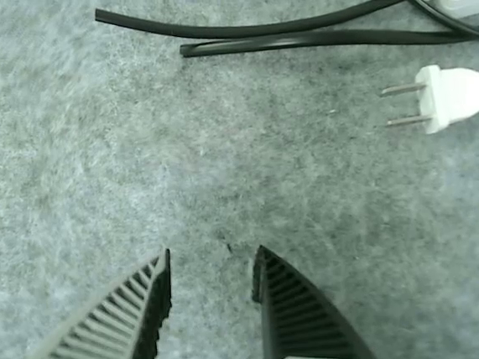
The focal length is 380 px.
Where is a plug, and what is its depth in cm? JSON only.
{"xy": [447, 96], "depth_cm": 13.9}
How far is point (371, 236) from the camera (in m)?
0.147
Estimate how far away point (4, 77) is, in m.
0.180
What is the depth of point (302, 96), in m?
0.159
